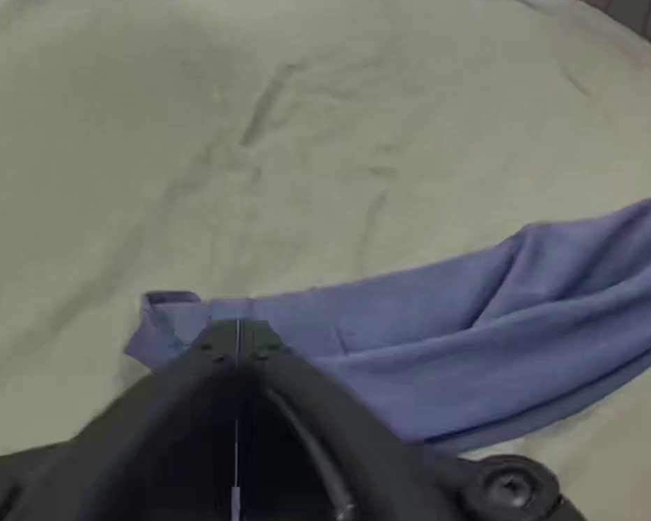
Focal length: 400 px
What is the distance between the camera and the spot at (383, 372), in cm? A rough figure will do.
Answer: 18
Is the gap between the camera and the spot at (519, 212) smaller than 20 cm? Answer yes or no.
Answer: No.
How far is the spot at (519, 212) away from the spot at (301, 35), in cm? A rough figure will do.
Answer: 37
